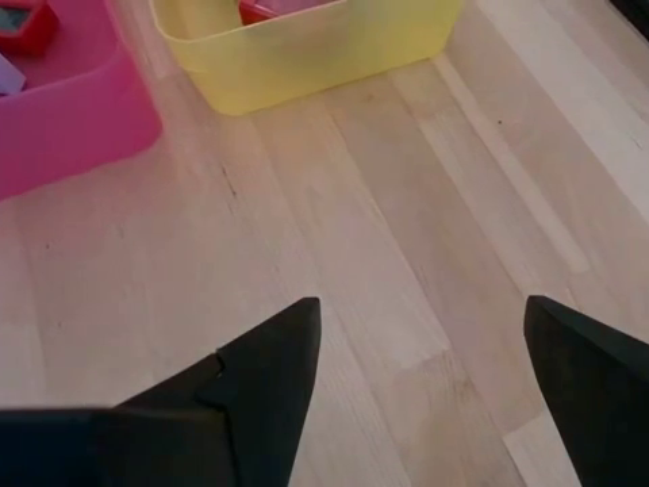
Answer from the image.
**Question:** To point the jaws dead-on at the yellow tray located at (271,61), how much should they move horizontally and vertically in the end effector's frame?
**Answer:** Left by 7.8 centimetres and up by 6.4 centimetres

**Question:** Approach-axis distance from fingertips to the yellow tray located at (271,61), please.
**Answer:** Approx. 17.4 centimetres

